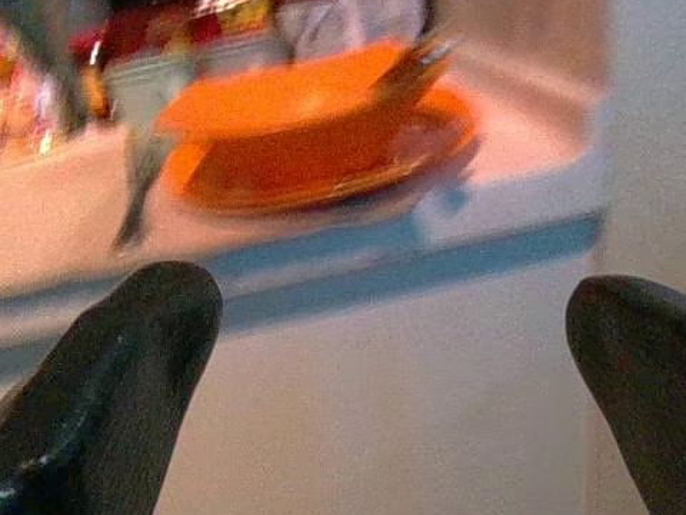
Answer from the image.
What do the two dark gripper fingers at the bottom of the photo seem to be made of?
Black rubber or plastic
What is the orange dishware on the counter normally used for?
It is normally used for holding or serving food.
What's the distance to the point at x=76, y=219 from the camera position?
Approximately 14.2 inches
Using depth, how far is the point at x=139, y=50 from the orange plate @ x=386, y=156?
Approximately 15.4 inches
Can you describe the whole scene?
A blurry view from a gripper shows bright orange dishware on a pale surface, with what look like utensils resting on and beside it. Several colorful items and containers are crowded behind it, too blurred to make out clearly. Two dark gripper fingers reach in from the lower corners in front of a plain, light-colored panel.
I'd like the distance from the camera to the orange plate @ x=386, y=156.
Approximately 12.1 inches
